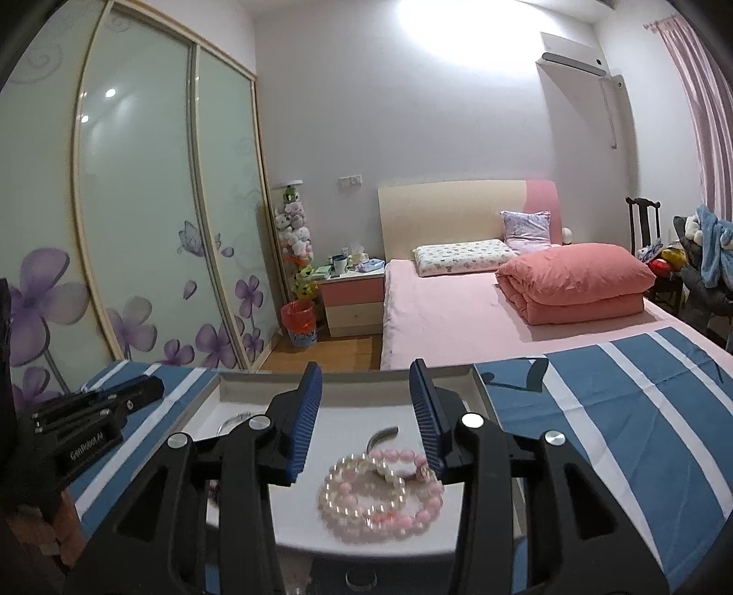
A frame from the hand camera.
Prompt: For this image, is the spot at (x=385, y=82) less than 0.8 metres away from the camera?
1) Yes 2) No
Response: 2)

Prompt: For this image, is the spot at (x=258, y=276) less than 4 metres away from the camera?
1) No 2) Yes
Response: 2)

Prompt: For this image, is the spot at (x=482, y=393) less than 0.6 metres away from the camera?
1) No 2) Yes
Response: 2)

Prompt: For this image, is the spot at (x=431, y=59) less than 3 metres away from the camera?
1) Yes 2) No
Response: 1)

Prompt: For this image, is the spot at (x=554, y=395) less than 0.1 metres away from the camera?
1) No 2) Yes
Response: 1)

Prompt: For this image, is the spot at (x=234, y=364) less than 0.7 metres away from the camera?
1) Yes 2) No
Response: 2)

